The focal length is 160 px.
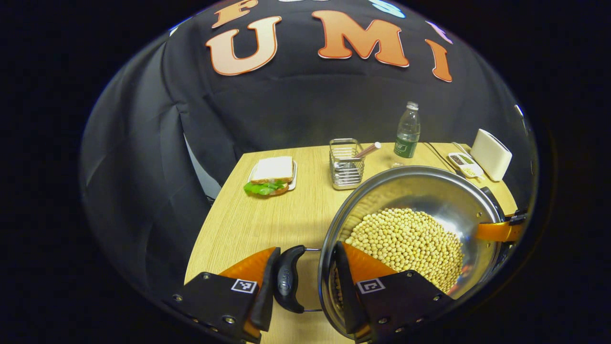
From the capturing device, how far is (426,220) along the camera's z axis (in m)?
0.160

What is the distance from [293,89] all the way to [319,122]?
178 mm

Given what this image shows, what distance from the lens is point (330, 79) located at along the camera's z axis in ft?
1.441

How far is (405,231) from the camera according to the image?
0.153 meters

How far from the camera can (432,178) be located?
162 mm

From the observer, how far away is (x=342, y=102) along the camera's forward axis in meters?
0.500

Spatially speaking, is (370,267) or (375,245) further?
(375,245)

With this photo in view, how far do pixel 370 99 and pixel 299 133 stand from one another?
1.086 ft

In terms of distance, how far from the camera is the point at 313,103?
1.702 ft

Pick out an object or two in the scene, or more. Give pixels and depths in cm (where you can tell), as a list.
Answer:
- bench (267, 220)
- sandwich (269, 174)
- pot (415, 191): 17.8 cm
- wire rack (346, 163)

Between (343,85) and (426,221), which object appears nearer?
(426,221)

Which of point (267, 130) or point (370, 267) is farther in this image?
point (267, 130)

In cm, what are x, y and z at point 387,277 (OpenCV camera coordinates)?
(4.9, 7.0, 6.1)

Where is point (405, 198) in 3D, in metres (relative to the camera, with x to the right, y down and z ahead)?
(0.145, 0.040, 0.185)

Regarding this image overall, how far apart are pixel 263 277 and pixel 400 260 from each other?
0.151 meters

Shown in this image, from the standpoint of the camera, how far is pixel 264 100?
1.673 feet

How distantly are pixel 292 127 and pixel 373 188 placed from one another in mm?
511

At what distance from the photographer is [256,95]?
19.15 inches
